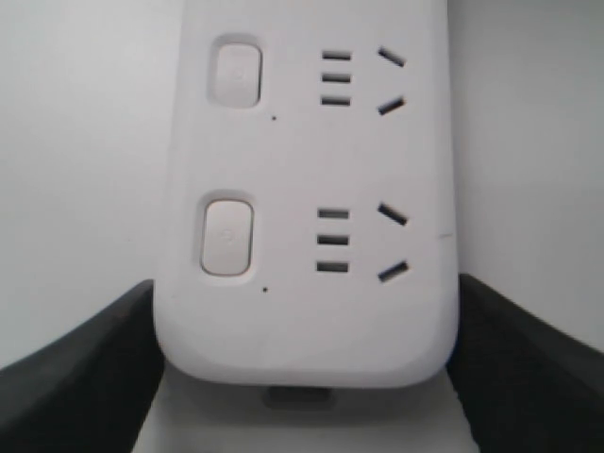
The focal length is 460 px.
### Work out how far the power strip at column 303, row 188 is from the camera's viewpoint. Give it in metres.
0.107

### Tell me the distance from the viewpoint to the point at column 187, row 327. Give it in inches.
3.9

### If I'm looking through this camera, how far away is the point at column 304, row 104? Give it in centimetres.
11.3

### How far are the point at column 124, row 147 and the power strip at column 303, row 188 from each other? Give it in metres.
0.063

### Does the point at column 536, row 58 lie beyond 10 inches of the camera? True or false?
False

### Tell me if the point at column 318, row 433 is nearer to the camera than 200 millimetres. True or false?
True

